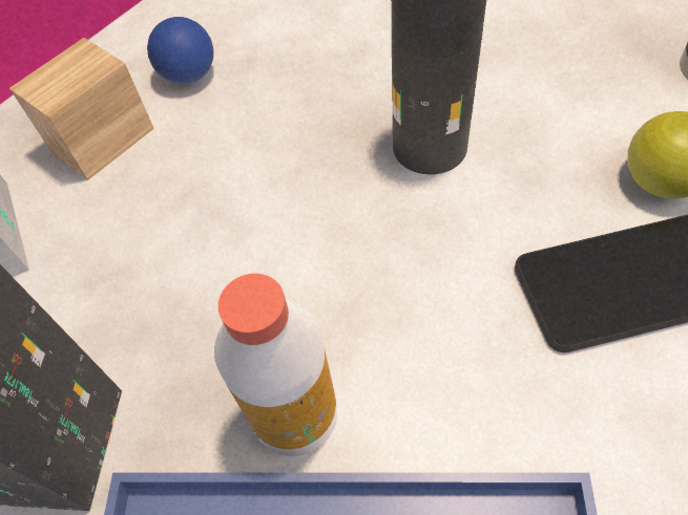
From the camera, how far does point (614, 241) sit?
1.485ft

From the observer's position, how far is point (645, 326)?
41.7cm

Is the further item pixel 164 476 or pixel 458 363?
pixel 458 363

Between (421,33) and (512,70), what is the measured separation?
194 millimetres

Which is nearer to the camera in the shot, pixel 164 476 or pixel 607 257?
pixel 164 476

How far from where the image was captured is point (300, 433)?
1.195 feet

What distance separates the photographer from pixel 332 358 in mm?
429

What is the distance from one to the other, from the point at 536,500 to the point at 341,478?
11.1 centimetres

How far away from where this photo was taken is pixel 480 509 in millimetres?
369

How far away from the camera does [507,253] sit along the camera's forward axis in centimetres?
46.4

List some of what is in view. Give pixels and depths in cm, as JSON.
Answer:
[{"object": "ball", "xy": [180, 50], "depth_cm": 54.0}, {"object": "block", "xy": [84, 107], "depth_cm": 48.9}, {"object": "phone", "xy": [640, 280], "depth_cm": 43.5}, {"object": "bottle", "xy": [275, 365], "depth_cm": 30.3}]

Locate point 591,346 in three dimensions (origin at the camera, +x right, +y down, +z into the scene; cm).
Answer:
(16.0, 5.8, 42.1)

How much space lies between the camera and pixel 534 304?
432 millimetres

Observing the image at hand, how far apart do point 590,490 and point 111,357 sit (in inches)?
12.21

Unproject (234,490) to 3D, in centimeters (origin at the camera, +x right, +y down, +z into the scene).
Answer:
(-6.5, 13.8, 38.4)

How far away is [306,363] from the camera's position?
0.31 metres

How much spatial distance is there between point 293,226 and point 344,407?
14.8 cm
